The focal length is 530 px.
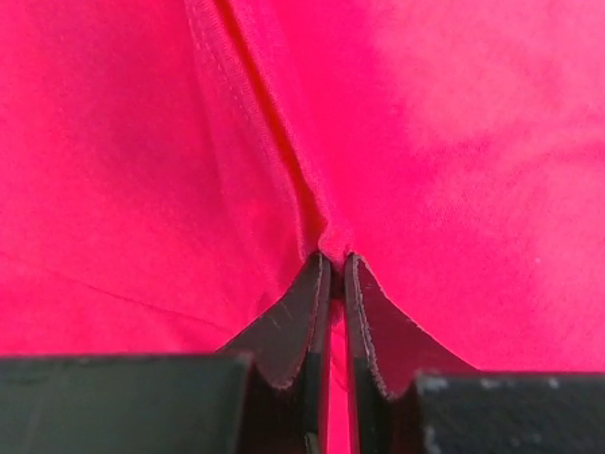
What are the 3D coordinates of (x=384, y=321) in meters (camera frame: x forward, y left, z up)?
(0.097, -0.015, -0.017)

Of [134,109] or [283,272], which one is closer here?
[283,272]

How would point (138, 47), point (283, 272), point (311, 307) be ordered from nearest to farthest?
point (311, 307), point (283, 272), point (138, 47)

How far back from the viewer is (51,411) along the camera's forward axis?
0.034 m

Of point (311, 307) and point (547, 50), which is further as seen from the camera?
point (547, 50)

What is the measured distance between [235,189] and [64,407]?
6.74 inches

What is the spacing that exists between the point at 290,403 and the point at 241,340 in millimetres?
29

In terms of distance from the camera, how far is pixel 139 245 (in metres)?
0.210

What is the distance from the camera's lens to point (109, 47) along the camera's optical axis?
0.658ft

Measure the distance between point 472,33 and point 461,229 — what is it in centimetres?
7.2

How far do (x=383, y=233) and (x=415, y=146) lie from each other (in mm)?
34

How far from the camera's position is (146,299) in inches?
8.19

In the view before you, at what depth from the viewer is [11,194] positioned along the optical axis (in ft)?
0.669

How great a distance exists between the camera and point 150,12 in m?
0.202

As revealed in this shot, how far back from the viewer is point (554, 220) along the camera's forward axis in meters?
0.192

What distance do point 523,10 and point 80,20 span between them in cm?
16.3

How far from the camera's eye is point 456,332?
198 mm

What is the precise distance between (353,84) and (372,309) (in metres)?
0.109

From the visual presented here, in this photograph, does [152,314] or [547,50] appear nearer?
[547,50]

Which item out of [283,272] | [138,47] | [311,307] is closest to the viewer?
[311,307]

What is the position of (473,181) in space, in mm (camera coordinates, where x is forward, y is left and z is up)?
(191, -63, 17)

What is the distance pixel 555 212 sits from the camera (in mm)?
191

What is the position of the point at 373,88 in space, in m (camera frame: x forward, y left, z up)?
(0.188, -0.026, 0.050)
